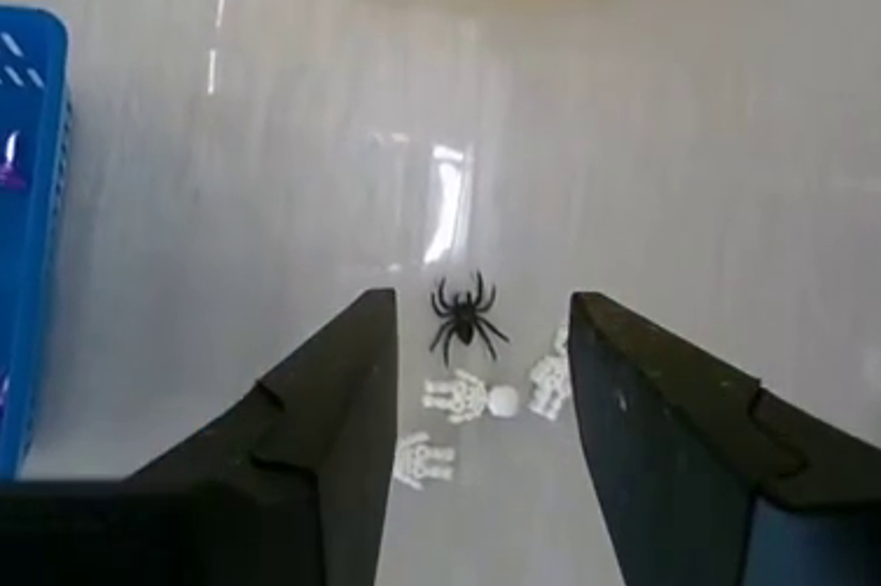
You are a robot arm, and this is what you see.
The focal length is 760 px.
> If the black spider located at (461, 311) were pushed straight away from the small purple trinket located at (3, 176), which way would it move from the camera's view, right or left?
Right
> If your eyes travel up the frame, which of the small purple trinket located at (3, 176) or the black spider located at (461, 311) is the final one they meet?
The small purple trinket
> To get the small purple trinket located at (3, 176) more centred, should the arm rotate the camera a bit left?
Yes
